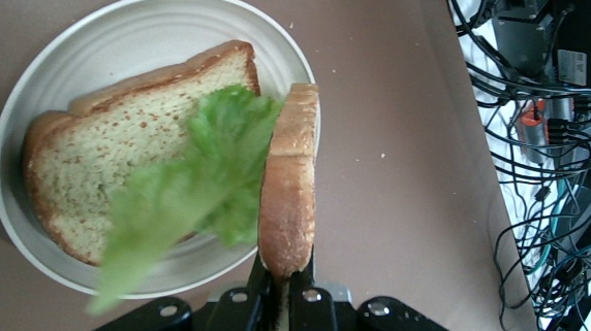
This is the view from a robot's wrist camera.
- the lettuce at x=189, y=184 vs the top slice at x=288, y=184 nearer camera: the top slice
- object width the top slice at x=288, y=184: 1.7 centimetres
